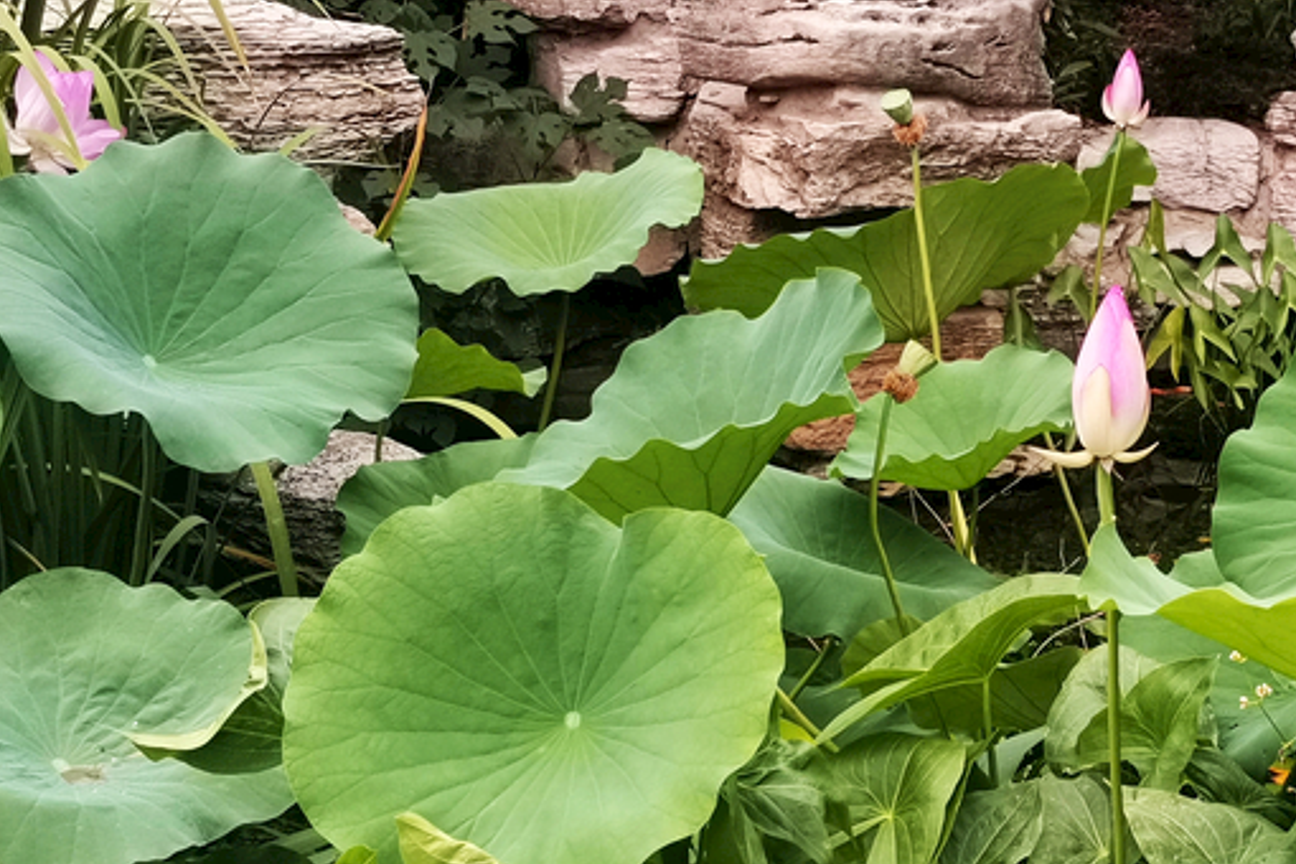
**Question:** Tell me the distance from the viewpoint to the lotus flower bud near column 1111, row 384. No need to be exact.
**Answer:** 6 ft

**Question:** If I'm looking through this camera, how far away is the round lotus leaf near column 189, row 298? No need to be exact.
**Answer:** 8 ft

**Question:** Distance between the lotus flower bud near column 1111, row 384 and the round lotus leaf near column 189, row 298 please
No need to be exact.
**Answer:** 3 ft

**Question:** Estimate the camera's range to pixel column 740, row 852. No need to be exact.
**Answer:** 7 ft

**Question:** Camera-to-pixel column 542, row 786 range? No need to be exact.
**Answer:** 6 ft

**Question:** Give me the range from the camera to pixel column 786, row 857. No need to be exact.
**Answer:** 7 ft

